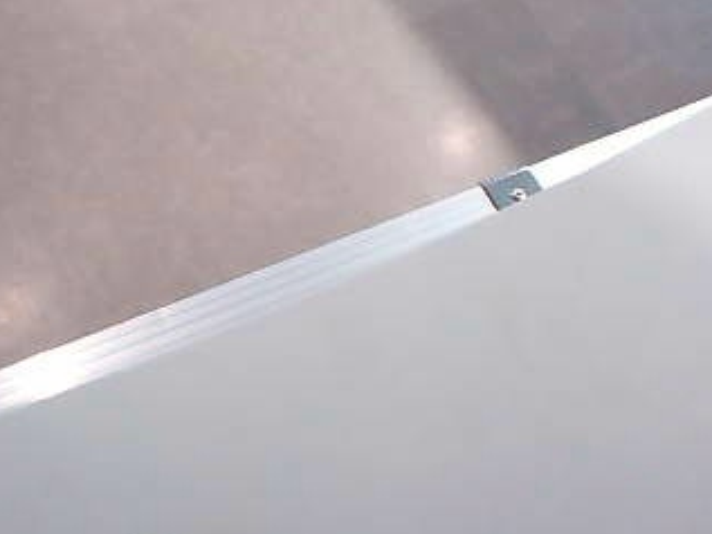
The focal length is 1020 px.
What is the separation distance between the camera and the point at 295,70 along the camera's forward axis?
1226 millimetres

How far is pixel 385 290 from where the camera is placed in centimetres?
32.8

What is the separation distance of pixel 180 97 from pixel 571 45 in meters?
0.508

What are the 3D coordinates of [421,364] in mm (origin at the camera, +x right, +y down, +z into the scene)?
(20, 30, 318)

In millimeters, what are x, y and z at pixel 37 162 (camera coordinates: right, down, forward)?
(-355, -115, 1105)

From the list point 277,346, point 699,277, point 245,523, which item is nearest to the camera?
point 245,523

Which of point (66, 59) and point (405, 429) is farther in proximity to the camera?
point (66, 59)

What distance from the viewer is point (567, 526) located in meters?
0.304

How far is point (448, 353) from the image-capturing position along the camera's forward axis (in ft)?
1.055

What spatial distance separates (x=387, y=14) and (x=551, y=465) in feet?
3.460

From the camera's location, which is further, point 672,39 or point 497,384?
point 672,39

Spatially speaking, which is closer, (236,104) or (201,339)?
(201,339)

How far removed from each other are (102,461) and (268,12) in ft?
3.439

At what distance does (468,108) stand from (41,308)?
0.560 m

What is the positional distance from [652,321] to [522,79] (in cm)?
98.1

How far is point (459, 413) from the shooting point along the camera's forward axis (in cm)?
31.3

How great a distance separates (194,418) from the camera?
29.6 cm

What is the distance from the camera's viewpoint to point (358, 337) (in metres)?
0.318

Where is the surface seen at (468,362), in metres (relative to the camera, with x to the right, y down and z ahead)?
(0.034, 0.029, 0.322)

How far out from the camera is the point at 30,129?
1123 millimetres

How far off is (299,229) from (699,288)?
0.797 m

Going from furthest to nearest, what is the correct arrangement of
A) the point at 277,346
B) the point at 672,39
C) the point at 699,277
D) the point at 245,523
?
1. the point at 672,39
2. the point at 699,277
3. the point at 277,346
4. the point at 245,523

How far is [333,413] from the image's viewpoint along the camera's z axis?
0.306 m
